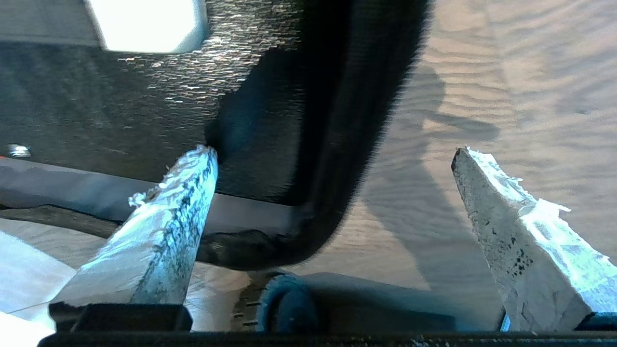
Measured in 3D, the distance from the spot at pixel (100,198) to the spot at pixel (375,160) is 33.2 centimeters.
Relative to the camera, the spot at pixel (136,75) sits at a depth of 24.1 centimeters.
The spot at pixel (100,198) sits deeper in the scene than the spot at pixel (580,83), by 15.8 centimeters.
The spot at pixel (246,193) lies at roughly 33.0 centimeters from the camera.
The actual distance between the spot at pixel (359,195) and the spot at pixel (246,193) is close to 12.0 centimeters.
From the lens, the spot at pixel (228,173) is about 31.1 centimeters away.
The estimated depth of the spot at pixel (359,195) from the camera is 33.1 centimeters.
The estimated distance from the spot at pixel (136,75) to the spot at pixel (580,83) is 33.2 centimeters.
